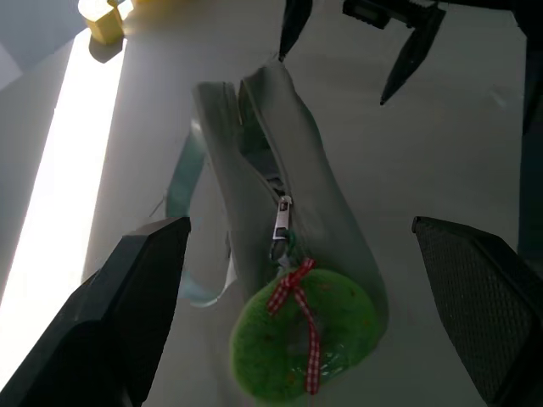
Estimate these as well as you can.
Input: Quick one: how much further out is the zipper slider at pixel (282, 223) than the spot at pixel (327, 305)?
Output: ~30 mm
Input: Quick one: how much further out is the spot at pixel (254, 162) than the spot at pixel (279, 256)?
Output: ~63 mm
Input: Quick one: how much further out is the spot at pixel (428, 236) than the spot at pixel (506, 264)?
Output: ~28 mm
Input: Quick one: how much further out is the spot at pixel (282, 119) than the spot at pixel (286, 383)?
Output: ~89 mm
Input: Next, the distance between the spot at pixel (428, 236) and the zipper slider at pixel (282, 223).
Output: ~102 mm
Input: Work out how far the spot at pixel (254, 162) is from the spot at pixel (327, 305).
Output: ~120 mm
